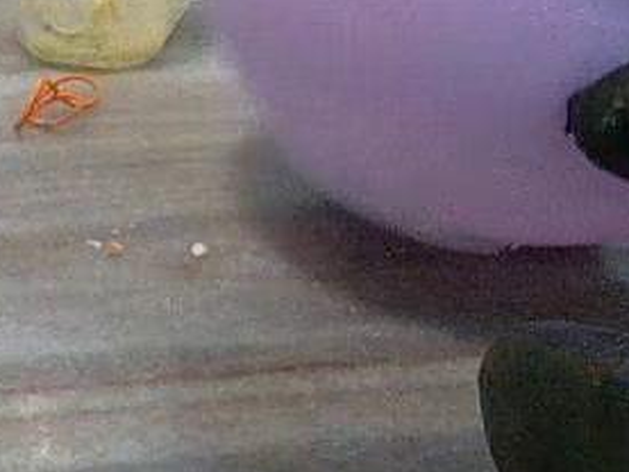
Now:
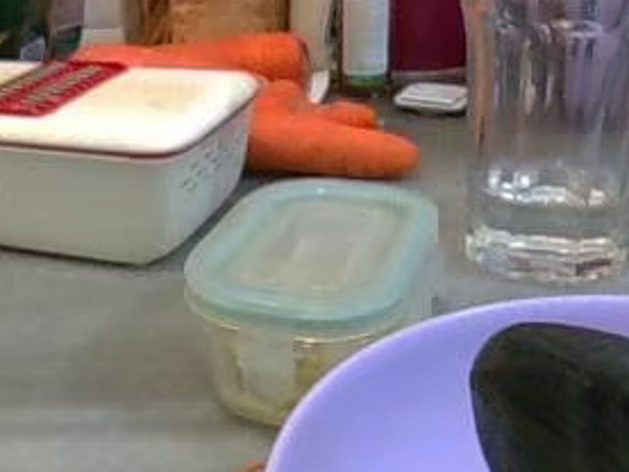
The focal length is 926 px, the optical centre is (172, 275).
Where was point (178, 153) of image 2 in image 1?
out of view
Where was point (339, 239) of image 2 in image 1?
out of view
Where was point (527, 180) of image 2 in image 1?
out of view
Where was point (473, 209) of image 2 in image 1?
out of view
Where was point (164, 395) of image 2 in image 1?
out of view
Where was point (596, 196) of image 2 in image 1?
out of view
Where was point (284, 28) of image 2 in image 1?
out of view
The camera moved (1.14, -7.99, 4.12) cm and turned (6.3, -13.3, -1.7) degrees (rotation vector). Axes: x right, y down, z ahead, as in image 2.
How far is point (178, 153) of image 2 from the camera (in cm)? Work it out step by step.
Same point in image 1: out of view, so can't triangulate
Depth by eye ~ 34.8 cm
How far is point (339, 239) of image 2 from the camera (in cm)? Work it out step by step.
Same point in image 1: out of view, so can't triangulate
Depth by eye ~ 28.4 cm
